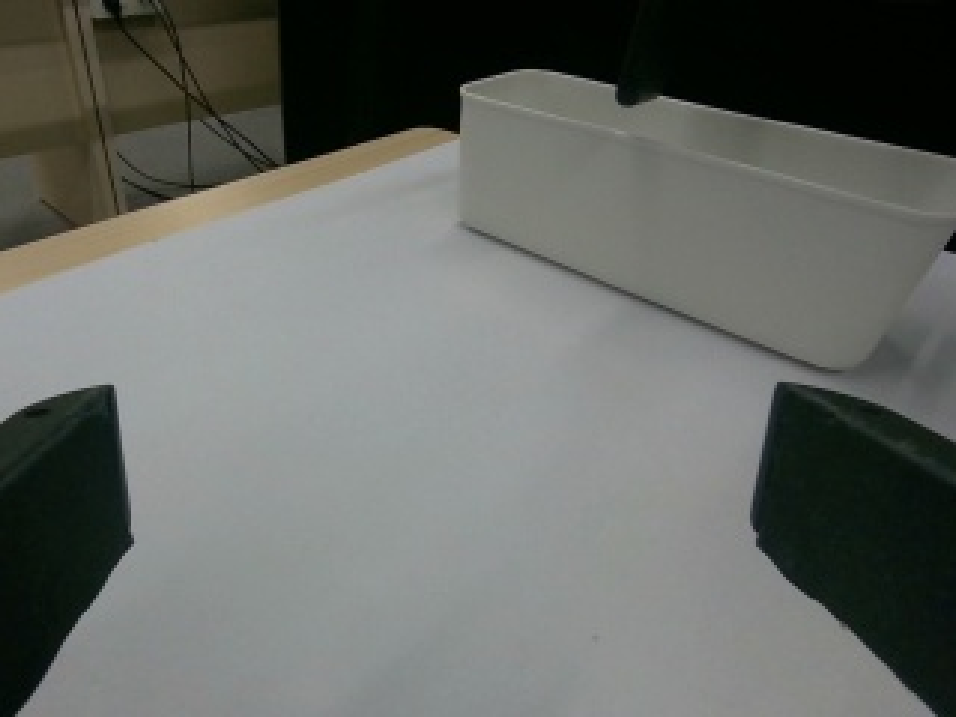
the bin estimated length: 10.0 inches
